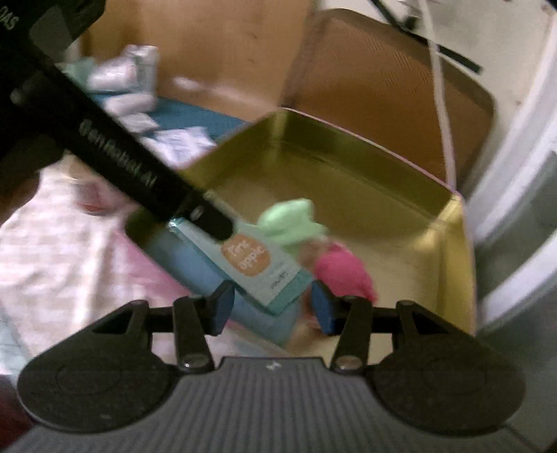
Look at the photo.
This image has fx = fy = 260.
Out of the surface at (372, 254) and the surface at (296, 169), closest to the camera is the surface at (372, 254).
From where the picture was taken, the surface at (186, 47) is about 17.5 inches away.
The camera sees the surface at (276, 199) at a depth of 12.3 inches.
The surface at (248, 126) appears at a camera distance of 11.7 inches.
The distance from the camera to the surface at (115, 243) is 9.2 inches.
